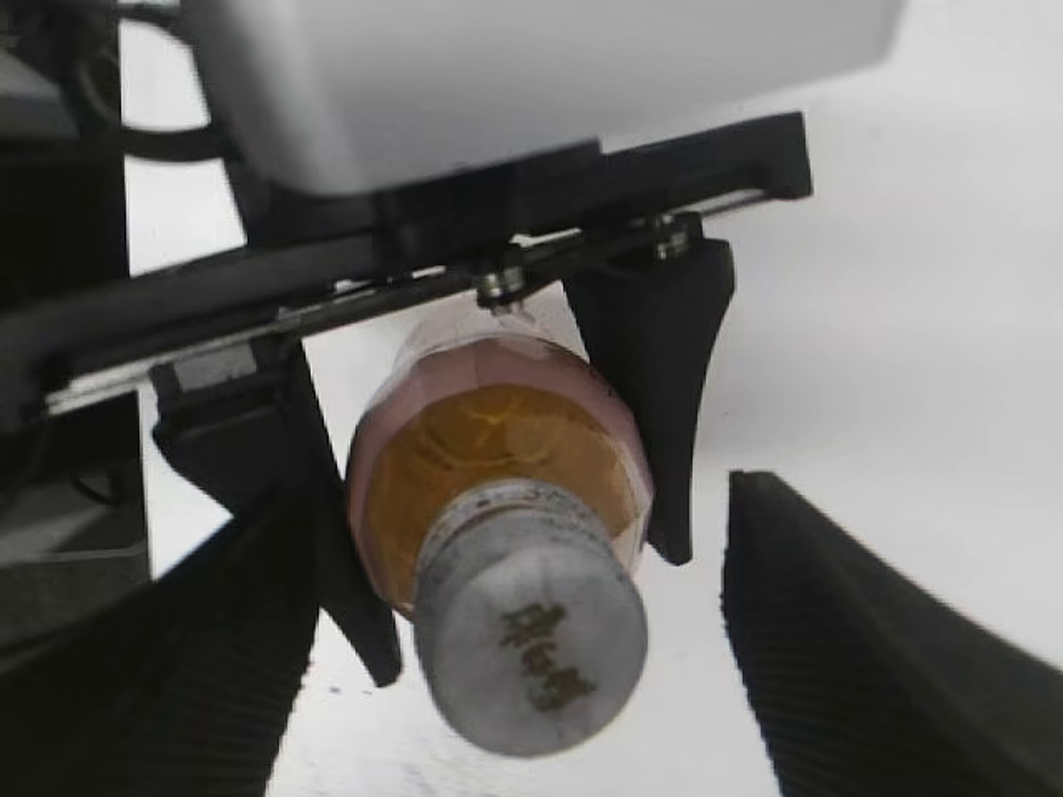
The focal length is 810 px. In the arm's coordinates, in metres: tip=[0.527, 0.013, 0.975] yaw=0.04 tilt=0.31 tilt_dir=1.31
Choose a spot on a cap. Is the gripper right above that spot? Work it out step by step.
Cap: pixel (527, 641)
Going straight down, the gripper lands at: (527, 538)
Gap right in the image ≈ -0.003 m
Gap up in the image ≈ -0.006 m
Image right, in the arm's axes = (cos(yaw), sin(yaw)) = (cos(0.04), sin(0.04)) = (0.999, 0.040)
Image up, in the arm's axes = (-sin(yaw), cos(yaw)) = (-0.040, 0.999)
Move = gap right × image right + gap up × image up = -0.003 × (0.999, 0.040) + (-0.006) × (-0.040, 0.999) = (-0.003, -0.006) m
Target = tip + move = (0.527, 0.013) + (-0.003, -0.006) = (0.524, 0.007) m
Length of the move = √((-0.003)² + (-0.006)²) = 0.007 m
Lined up (within 0.02 m)? 0.007 < 0.02, so yes
